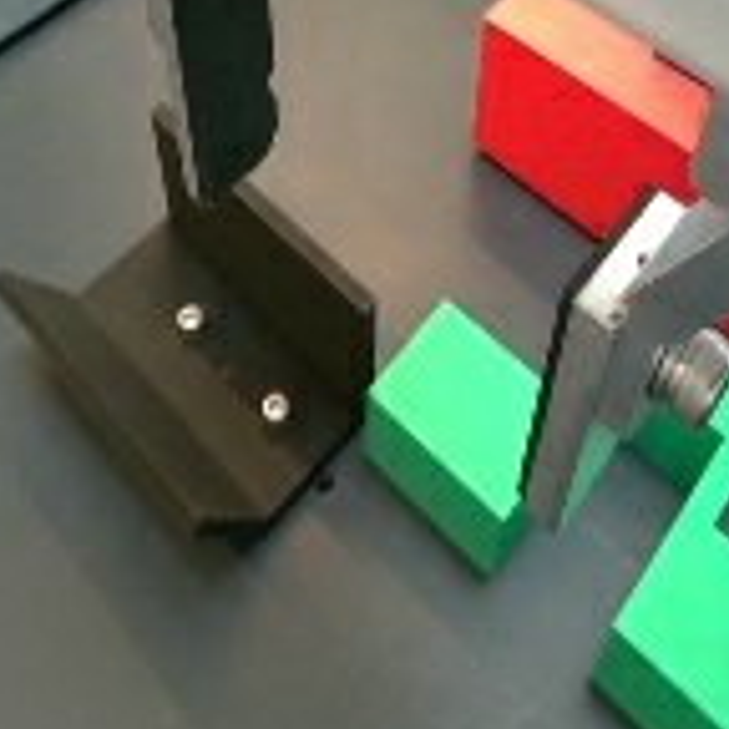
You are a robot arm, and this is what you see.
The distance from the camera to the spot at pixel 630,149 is 32.6 centimetres.
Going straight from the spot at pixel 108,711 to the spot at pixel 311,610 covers 7.3 centimetres.
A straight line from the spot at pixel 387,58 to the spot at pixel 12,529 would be 25.7 centimetres long.
